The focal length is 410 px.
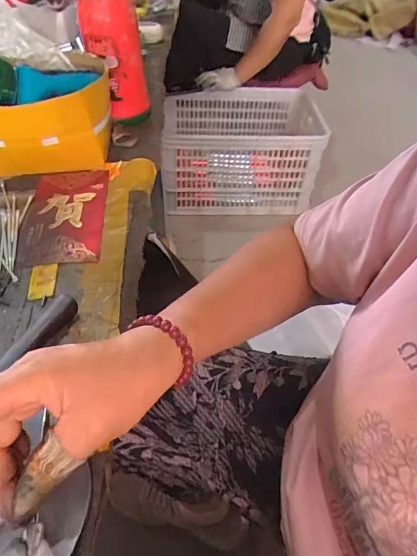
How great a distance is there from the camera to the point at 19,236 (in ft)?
1.501

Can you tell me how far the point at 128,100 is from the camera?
0.631 m

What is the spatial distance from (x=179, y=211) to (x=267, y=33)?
638 millimetres

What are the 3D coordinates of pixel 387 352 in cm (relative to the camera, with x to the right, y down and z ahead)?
(12.4, 5.2, 28.2)

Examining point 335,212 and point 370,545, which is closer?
point 370,545

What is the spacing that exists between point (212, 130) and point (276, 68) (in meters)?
0.310

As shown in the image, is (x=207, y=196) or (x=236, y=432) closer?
(x=236, y=432)

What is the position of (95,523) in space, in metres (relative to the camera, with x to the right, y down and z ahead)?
(-0.074, 0.160, 0.265)

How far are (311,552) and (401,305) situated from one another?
8.97 inches

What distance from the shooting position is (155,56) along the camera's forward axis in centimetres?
84.7

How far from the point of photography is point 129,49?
56.9 cm

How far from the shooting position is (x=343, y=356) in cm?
33.9

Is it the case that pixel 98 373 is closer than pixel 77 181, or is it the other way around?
pixel 98 373

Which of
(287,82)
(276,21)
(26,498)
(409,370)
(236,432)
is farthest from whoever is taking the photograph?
(287,82)

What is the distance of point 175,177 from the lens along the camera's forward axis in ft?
4.230

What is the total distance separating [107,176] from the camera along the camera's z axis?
1.737 feet

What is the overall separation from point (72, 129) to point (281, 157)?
0.882m

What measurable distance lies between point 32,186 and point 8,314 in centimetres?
20.5

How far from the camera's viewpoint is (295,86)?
4.976 feet

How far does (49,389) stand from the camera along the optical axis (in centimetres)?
22.7

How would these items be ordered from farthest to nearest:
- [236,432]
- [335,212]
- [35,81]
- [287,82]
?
[287,82] → [35,81] → [236,432] → [335,212]

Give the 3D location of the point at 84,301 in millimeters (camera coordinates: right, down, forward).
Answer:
(-116, 22, 383)

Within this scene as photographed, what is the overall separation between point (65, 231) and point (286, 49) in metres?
1.286
